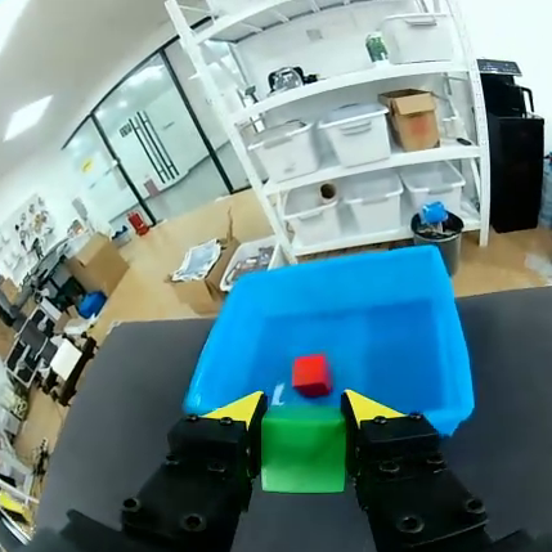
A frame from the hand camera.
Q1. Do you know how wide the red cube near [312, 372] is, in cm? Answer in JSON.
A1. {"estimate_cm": 3.3}

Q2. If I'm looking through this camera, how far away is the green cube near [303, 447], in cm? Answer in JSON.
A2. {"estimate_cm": 9.0}

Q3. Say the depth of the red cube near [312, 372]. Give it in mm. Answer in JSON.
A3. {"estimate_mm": 237}

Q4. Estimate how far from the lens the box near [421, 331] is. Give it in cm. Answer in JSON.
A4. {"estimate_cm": 25.9}

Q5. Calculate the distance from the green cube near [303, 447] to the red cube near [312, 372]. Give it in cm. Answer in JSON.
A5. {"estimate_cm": 14.7}

